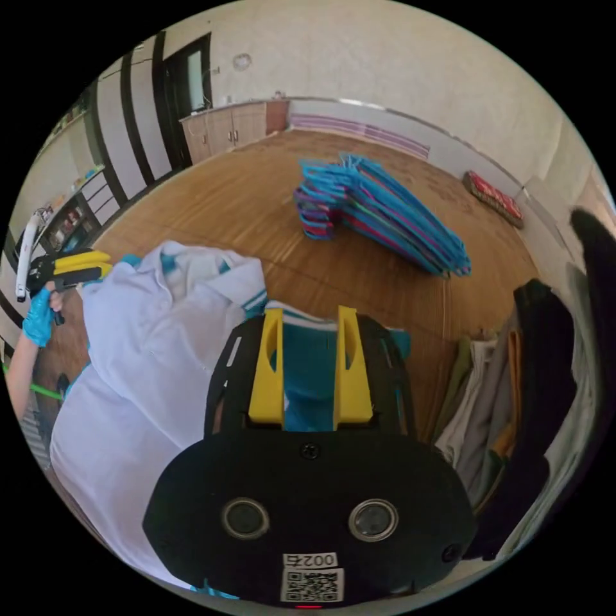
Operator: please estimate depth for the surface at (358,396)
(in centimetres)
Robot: 6.6 cm.
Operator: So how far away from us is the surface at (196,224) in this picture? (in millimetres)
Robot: 430 mm.
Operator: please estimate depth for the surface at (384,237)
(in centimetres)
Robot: 38.6 cm.
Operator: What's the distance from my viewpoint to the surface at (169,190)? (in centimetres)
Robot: 58.2 cm.
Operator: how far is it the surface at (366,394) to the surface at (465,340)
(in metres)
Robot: 0.377 m.
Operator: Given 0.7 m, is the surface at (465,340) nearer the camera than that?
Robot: Yes.
